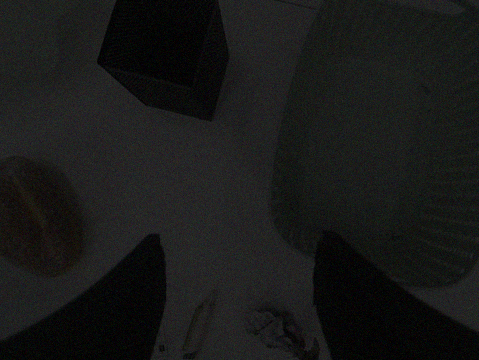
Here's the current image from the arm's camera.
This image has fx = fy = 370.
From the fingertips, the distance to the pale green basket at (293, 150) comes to 23.8 cm.
